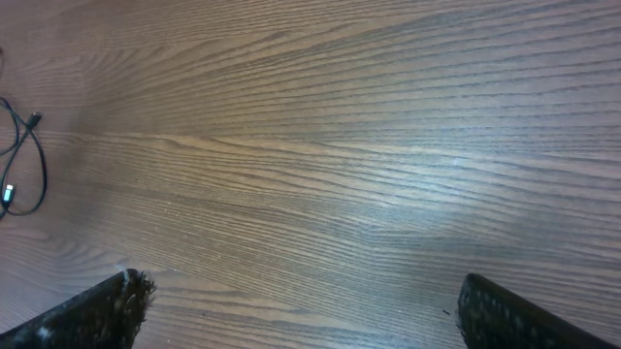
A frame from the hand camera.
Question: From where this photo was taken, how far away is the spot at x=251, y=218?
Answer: 335 millimeters

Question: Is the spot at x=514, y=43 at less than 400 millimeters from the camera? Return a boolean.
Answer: True

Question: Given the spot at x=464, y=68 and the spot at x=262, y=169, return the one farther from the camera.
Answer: The spot at x=262, y=169

